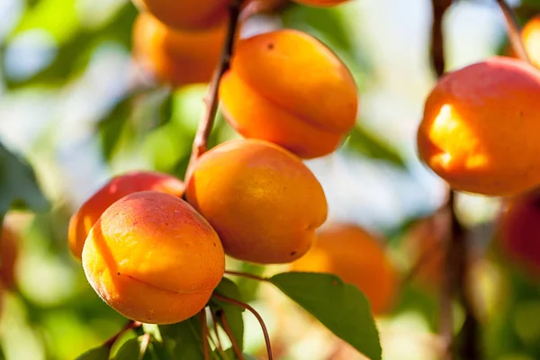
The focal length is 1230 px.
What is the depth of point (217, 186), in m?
0.43
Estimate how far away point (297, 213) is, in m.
0.43
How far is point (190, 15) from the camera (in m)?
0.53
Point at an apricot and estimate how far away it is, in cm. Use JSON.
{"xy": [257, 201], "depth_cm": 42.8}
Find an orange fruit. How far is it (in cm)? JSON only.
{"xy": [154, 257], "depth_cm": 39.4}
